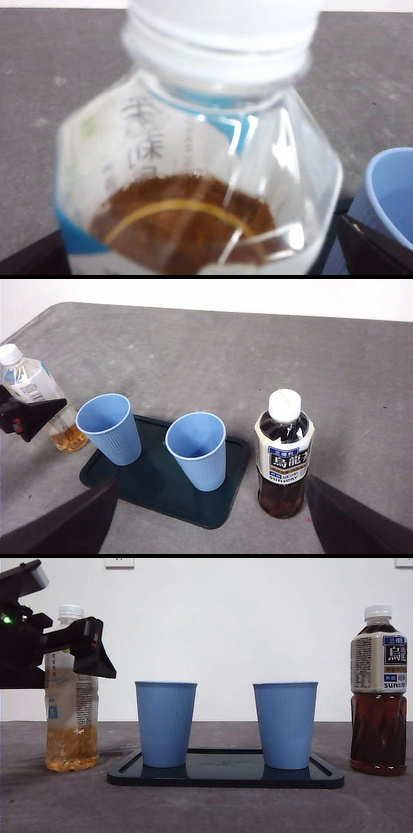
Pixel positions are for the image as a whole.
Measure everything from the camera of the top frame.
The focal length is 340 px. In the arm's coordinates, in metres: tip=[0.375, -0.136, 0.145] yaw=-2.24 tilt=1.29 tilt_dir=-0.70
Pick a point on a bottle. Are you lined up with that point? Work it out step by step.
Bottle: at (201, 213)
Spot straight below the gripper: (211, 261)
Error right in the image ≈ -0.004 m
Error up in the image ≈ 0.037 m
Image right, in the arm's axes = (cos(yaw), sin(yaw)) = (cos(-2.24), sin(-2.24)) = (-0.620, -0.784)
Image up, in the arm's axes = (-sin(yaw), cos(yaw)) = (0.784, -0.620)
Move = error right × image right + error up × image up = -0.004 × (-0.620, -0.784) + 0.037 × (0.784, -0.620) = (0.031, -0.020) m
New position = tip + move = (0.375, -0.136) + (0.031, -0.020) = (0.406, -0.156) m
Distance to move = √(0.031² + (-0.020)²) = 0.037 m
Lined up (within 0.02 m)? 0.037 ≥ 0.02, so no
